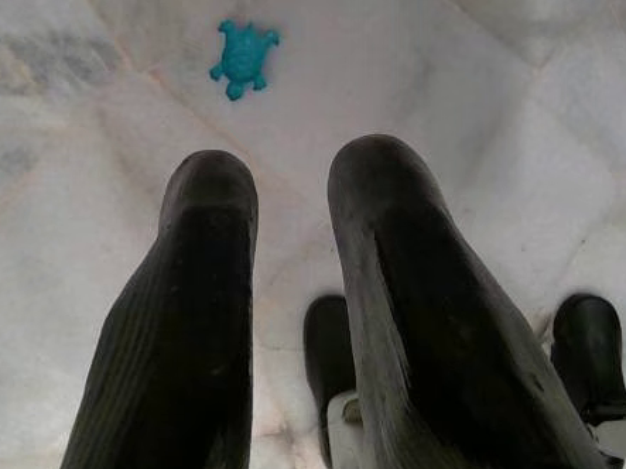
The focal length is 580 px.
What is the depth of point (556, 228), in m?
0.644
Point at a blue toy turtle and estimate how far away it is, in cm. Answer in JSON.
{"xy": [243, 58], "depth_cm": 66.1}
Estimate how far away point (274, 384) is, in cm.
63.5
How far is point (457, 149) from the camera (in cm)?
65.2
